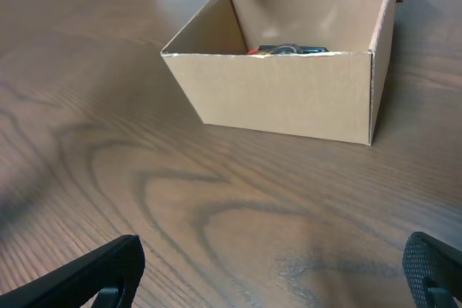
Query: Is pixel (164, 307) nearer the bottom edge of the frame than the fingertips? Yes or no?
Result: Yes.
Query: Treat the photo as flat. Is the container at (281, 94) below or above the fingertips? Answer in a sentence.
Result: In the photo, the container at (281, 94) is above the fingertips.
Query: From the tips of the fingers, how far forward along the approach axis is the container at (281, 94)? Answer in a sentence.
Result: Only counting the approach direction, the container at (281, 94) is forward of the fingertip plane by 16.9 centimeters.
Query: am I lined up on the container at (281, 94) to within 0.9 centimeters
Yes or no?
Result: no
